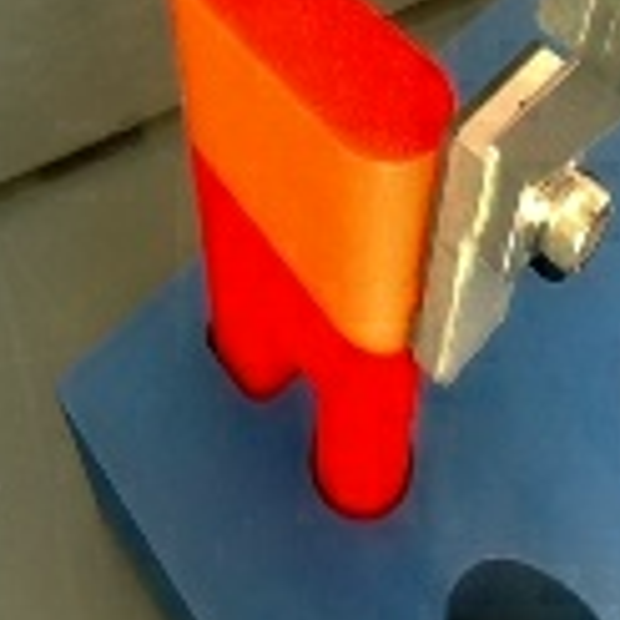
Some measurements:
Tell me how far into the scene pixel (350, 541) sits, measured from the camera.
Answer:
About 0.164 m
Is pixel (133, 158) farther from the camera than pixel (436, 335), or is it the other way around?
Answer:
Pixel (133, 158)
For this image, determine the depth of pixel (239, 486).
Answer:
About 0.170 m
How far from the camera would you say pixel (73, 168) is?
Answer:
About 0.282 m
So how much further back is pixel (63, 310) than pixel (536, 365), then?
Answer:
About 0.068 m
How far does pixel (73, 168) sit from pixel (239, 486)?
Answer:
About 0.147 m
